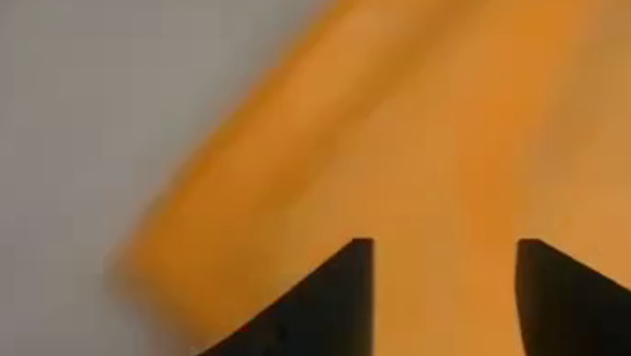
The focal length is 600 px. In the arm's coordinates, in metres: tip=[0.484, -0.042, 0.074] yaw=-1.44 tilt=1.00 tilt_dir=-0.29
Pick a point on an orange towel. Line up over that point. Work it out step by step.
Orange towel: pixel (507, 147)
Going straight down, the gripper lands at: (300, 349)
Error right in the picture ≈ 0.077 m
Error up in the picture ≈ 0.087 m
Picture right, in the arm's axes = (cos(yaw), sin(yaw)) = (cos(-1.44), sin(-1.44)) = (0.130, -0.991)
Picture up, in the arm's axes = (-sin(yaw), cos(yaw)) = (0.991, 0.130)
Move = error right × picture right + error up × picture up = 0.077 × (0.130, -0.991) + 0.087 × (0.991, 0.130) = (0.096, -0.065) m
Target = tip + move = (0.484, -0.042) + (0.096, -0.065) = (0.580, -0.107) m
Distance to move = √(0.096² + (-0.065)²) = 0.116 m
Lined up already (within 0.02 m)? 0.116 ≥ 0.02, so no
